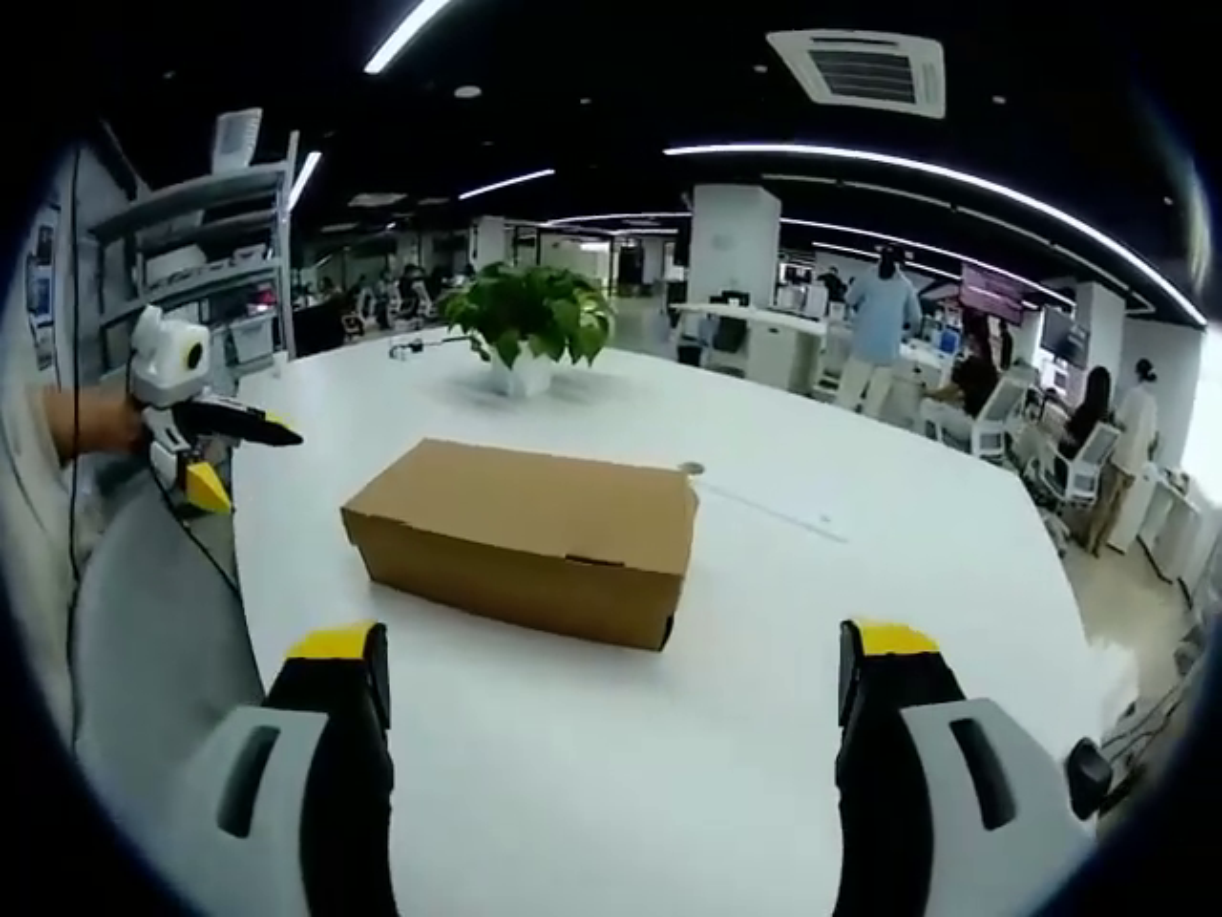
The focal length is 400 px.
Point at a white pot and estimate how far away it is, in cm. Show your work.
Position in the image: (527, 381)
Opposite edges: (491, 373), (552, 368)
Span in the image = √((552 - 491)² + (373 - 368)²) = 61 px
Real span ≈ 13.7 cm
Distance = focal length · real span / span in the image = 400 · 13.7 / 61 = 89.8 cm
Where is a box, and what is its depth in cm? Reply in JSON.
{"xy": [531, 539], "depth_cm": 28.5}
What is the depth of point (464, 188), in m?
5.079
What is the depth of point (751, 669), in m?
0.281
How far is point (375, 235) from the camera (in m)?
4.936
